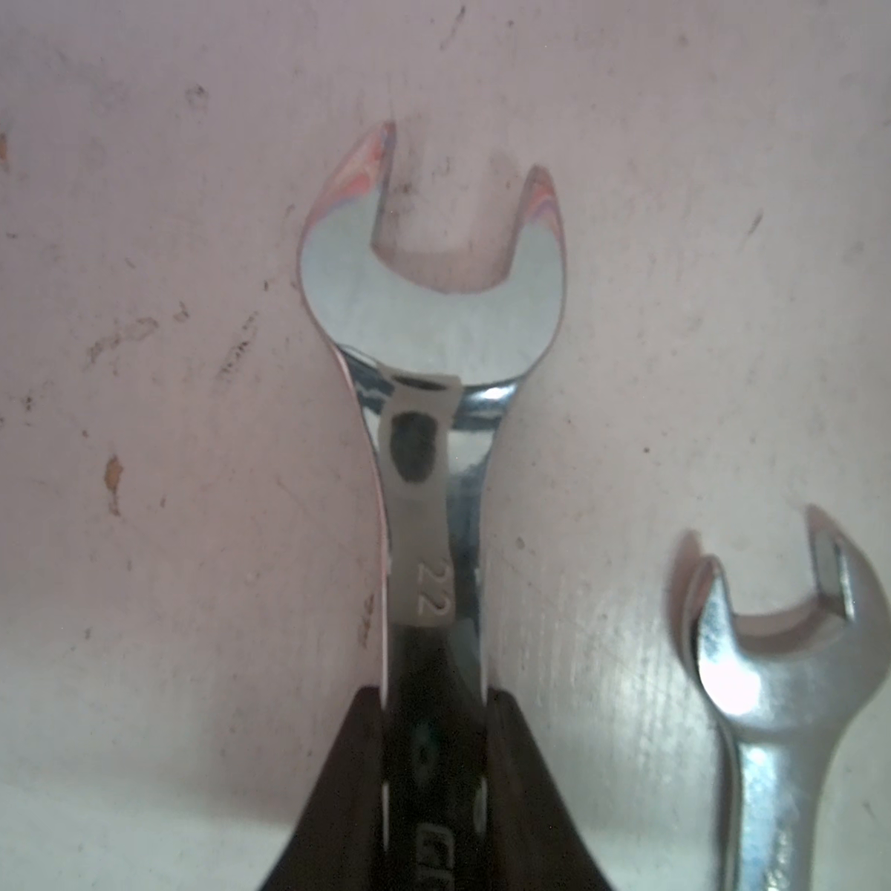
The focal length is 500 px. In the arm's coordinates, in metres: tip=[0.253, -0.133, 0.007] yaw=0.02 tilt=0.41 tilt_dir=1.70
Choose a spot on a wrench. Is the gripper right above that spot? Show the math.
Wrench: pixel (788, 673)
Where the gripper would land: (435, 720)
Gap right in the picture ≈ 0.063 m
Gap up in the picture ≈ 0.012 m
Picture right, in the arm's axes = (cos(yaw), sin(yaw)) = (cos(0.02), sin(0.02)) = (1.000, 0.020)
Picture up, in the arm's axes = (-sin(yaw), cos(yaw)) = (-0.020, 1.000)
Move = gap right * picture right + gap up * picture up = 0.063 * (1.000, 0.020) + 0.012 * (-0.020, 1.000) = (0.063, 0.013) m
Goal = tip + move = (0.253, -0.133) + (0.063, 0.013) = (0.316, -0.120) m
Distance to move = sqrt(0.063^2 + 0.013^2) = 0.064 m
Lined up (within 0.02 m)? 0.064 >= 0.02, so no
